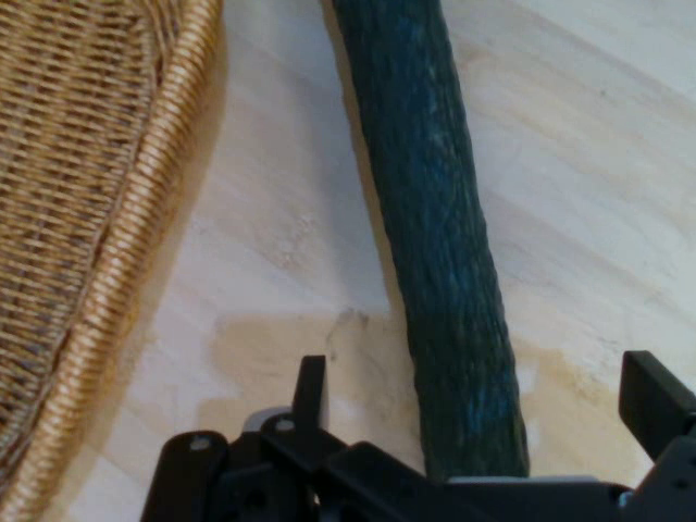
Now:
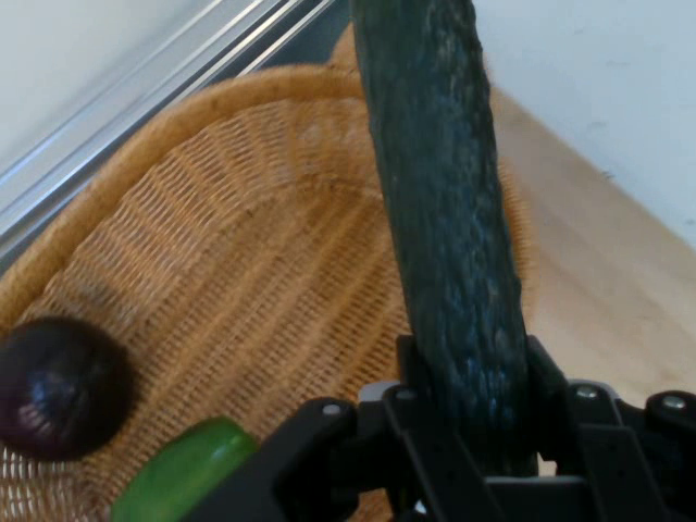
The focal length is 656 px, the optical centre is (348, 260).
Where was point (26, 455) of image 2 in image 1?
out of view
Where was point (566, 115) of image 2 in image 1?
out of view
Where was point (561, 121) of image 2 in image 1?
out of view
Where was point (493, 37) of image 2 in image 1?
out of view
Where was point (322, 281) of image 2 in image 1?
out of view
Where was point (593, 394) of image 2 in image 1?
on the gripper
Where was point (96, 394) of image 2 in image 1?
out of view
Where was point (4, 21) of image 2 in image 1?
out of view
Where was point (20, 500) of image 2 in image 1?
out of view
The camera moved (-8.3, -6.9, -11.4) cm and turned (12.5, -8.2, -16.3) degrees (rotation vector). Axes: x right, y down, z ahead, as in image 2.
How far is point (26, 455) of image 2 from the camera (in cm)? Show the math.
Match in image 1: out of view, so can't triangulate
Estimated depth ≈ 35.3 cm
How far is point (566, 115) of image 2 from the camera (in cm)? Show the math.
Match in image 1: out of view, so can't triangulate
Estimated depth ≈ 45.8 cm
